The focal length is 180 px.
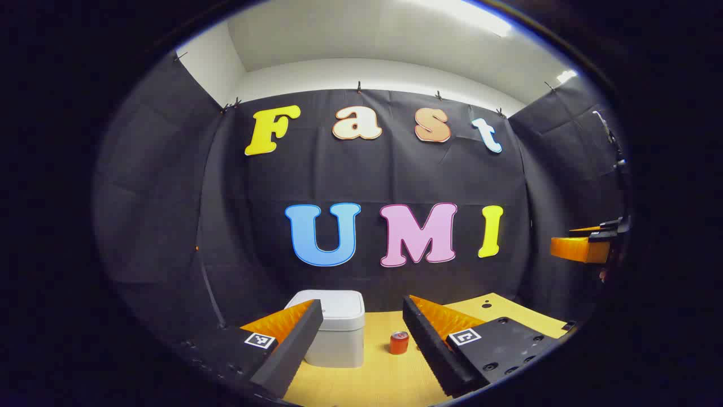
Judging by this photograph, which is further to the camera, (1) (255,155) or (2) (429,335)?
(1) (255,155)

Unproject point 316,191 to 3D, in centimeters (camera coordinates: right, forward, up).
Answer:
(-19.5, 76.7, 8.0)

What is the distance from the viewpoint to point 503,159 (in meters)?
0.766

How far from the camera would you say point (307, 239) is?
76.1cm

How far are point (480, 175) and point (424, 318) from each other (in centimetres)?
91.0

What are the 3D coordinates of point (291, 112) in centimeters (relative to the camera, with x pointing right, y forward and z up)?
(-36.5, 77.3, 57.0)

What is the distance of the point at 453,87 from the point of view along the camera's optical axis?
0.806 meters

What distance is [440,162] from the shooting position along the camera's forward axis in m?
0.773

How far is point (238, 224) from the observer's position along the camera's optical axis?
750 mm

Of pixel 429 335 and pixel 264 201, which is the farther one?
pixel 264 201

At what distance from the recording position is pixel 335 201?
0.768 m

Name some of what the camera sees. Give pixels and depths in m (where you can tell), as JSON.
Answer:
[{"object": "pop can", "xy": [398, 342]}, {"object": "garbage bin", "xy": [338, 327], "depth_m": 0.349}]

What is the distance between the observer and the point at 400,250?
0.764 metres

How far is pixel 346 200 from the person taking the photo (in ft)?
2.522

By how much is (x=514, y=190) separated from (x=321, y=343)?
47.26 inches

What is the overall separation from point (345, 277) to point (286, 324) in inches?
28.61

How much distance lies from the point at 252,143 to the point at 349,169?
0.551 meters

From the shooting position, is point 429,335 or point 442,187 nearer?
point 429,335
